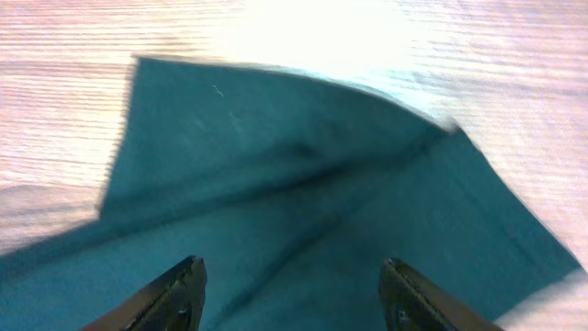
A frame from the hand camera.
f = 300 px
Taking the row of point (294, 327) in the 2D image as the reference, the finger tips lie above it.
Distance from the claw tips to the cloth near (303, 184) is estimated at 105 millimeters.
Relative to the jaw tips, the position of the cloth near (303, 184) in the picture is higher.
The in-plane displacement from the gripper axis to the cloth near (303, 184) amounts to 8 millimeters to the right and 23 millimeters down.
